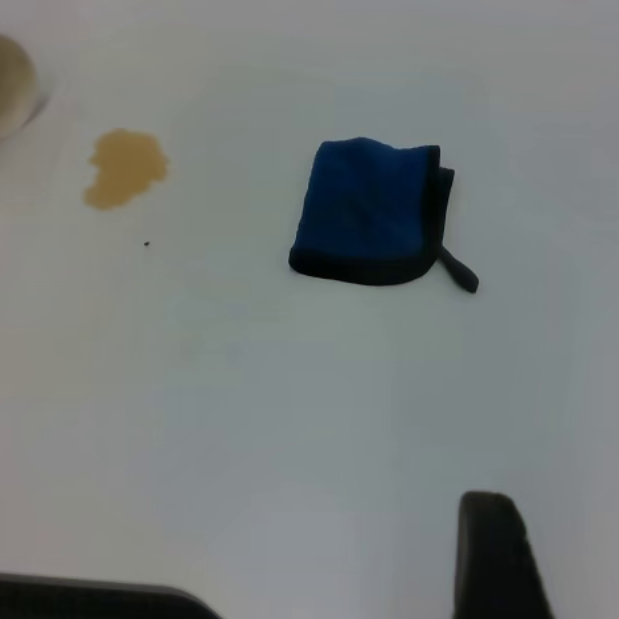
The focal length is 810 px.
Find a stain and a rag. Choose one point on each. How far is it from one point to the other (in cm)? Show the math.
Stain: at (126, 168), depth ≈ 63.6 cm
Rag: at (367, 212), depth ≈ 58.5 cm
Difference in the image plane ≈ 19.1 cm
Depth difference = 63.6 - 58.5 = 5.1 cm
Distance = sqrt(difference in the image plane^2 + depth difference^2) = sqrt(19.1^2 + 5.1^2) = 19.8 cm
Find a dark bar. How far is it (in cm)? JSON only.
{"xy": [42, 607], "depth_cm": 46.2}
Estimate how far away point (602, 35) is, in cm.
70.9
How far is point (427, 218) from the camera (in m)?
0.59
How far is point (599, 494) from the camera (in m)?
0.49
